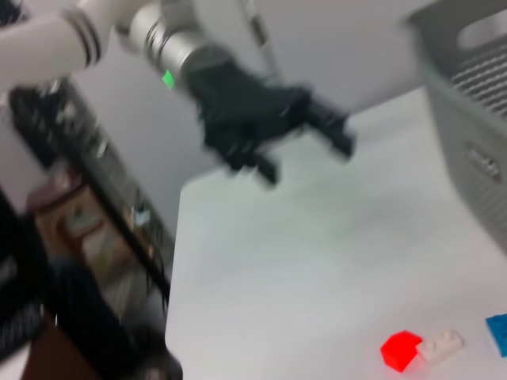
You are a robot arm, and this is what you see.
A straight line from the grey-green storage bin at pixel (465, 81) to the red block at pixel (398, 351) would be 310 mm long.
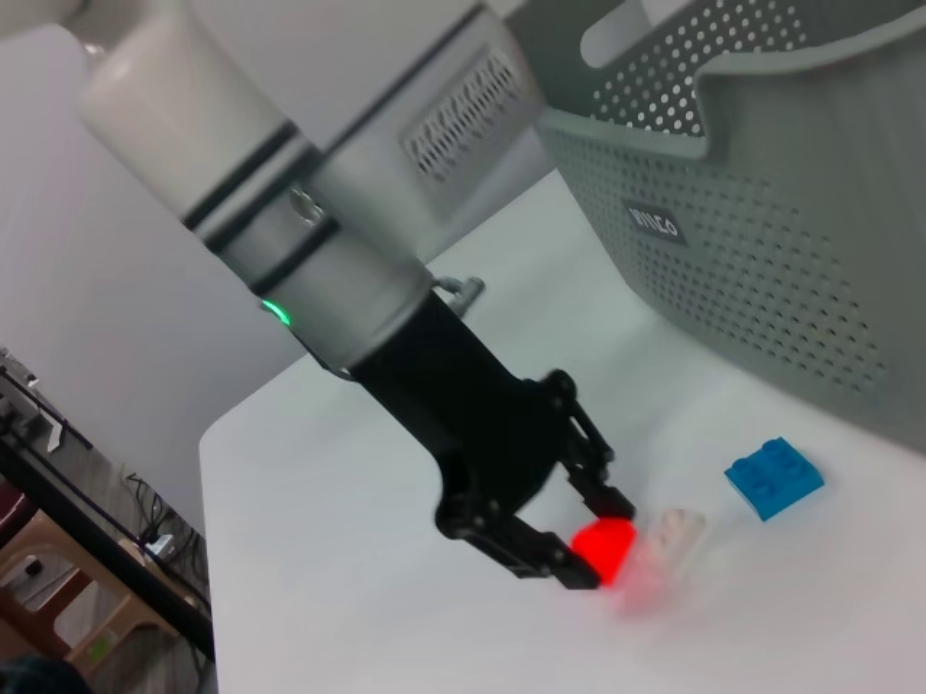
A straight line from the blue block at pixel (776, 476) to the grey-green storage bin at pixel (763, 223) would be 123 mm long.
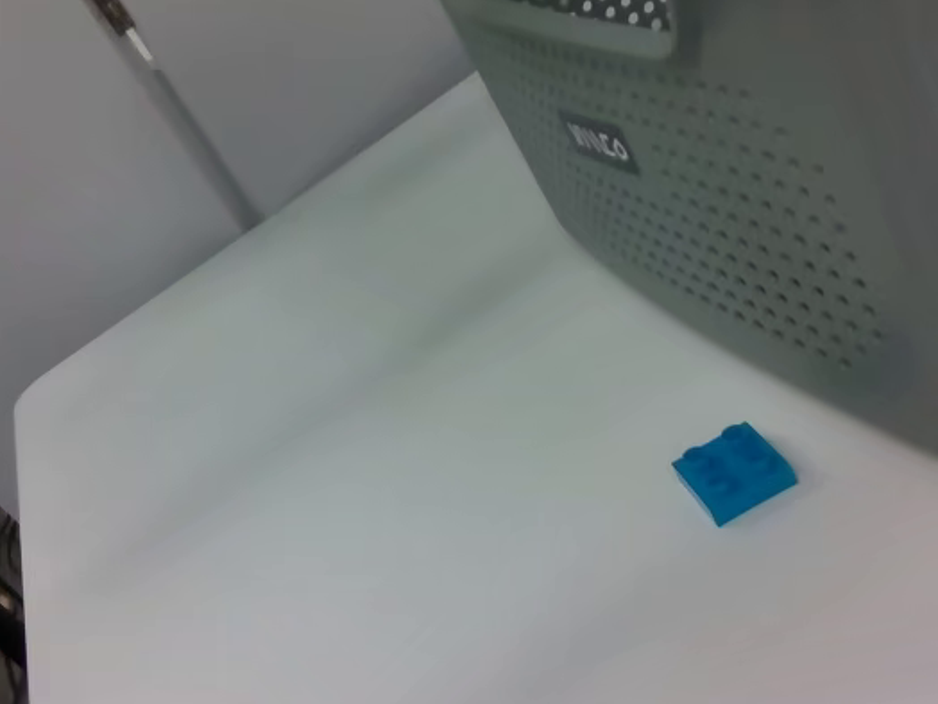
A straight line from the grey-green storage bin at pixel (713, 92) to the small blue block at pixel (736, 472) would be 142 mm long.
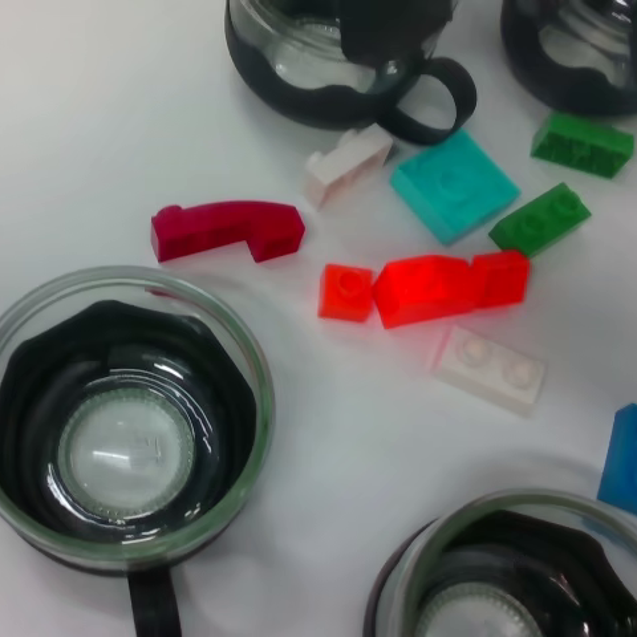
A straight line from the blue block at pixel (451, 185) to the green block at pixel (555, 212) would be 36 mm long.
